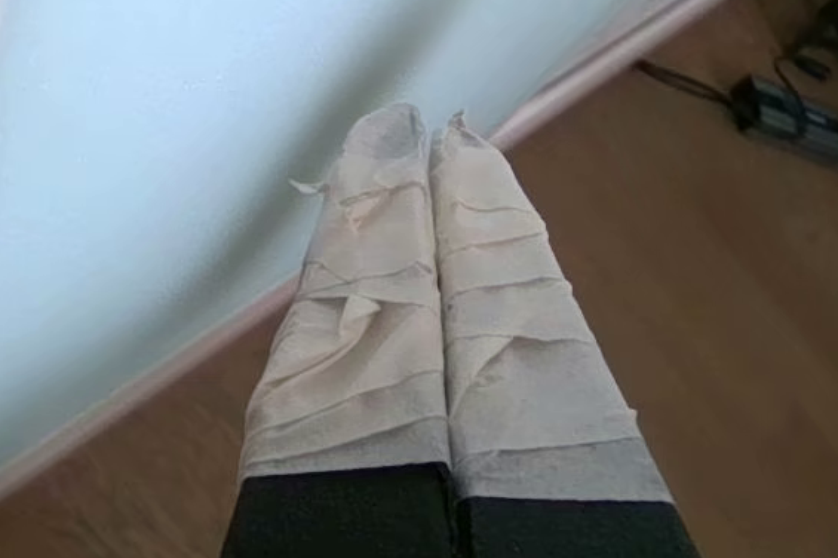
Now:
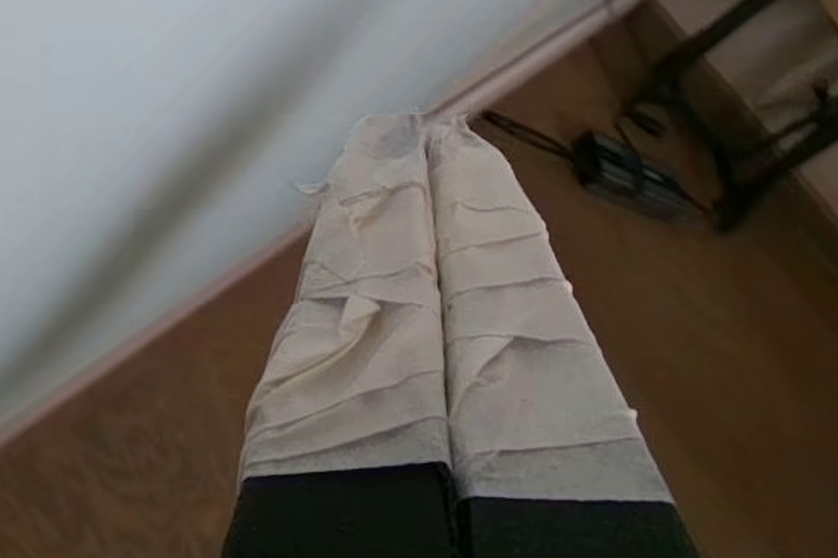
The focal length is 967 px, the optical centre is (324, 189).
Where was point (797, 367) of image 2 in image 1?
out of view
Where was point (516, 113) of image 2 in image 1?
[670, 61]
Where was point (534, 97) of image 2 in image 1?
[690, 44]
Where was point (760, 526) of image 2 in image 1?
out of view
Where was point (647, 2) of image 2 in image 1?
out of view
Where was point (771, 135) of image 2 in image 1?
out of view
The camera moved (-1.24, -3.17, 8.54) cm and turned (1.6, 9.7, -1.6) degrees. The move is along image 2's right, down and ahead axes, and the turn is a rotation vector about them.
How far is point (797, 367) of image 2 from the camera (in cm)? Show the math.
Match in image 1: out of view, so can't triangulate
Depth ≈ 175.8 cm
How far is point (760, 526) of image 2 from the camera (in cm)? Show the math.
Match in image 1: out of view, so can't triangulate
Depth ≈ 151.1 cm
